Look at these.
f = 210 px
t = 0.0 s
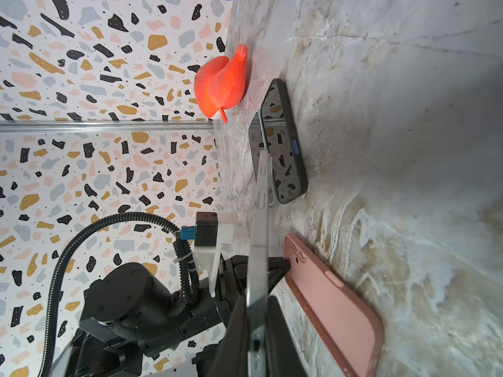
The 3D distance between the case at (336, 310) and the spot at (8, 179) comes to 1.08 m.
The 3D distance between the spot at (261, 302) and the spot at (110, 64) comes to 0.78 m.
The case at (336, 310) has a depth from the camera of 0.20 m.
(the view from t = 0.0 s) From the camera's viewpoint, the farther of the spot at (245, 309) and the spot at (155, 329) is the spot at (155, 329).
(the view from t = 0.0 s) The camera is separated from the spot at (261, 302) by 0.08 m.
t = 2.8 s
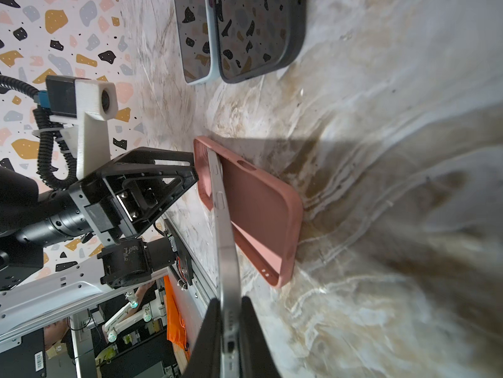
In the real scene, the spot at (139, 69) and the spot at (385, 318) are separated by 0.58 m, point to point.
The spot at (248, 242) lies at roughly 0.17 m from the camera.
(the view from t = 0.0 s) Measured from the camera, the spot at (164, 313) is 0.24 m away.
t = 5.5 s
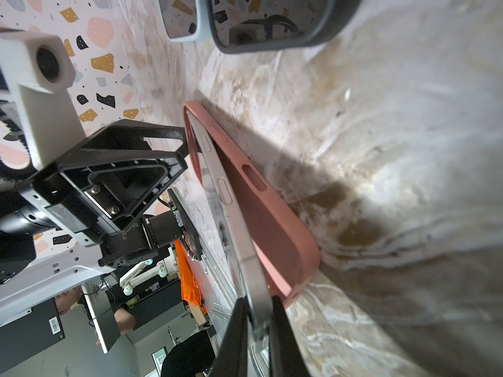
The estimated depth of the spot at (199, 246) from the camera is 0.40 m.
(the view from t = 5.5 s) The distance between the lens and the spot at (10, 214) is 0.19 m.
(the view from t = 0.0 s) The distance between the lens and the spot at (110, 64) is 0.63 m.
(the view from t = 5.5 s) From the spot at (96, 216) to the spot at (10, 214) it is 0.09 m.
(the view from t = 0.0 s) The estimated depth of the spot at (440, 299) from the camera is 0.12 m.
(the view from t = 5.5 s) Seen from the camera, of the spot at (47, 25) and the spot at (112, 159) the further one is the spot at (47, 25).
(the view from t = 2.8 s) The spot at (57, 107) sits 0.17 m from the camera.
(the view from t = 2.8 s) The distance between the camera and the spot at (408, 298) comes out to 0.09 m.
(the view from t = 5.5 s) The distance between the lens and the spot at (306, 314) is 0.13 m.
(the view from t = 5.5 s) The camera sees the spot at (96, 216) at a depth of 0.17 m.
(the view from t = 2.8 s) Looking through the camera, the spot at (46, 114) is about 0.18 m away.
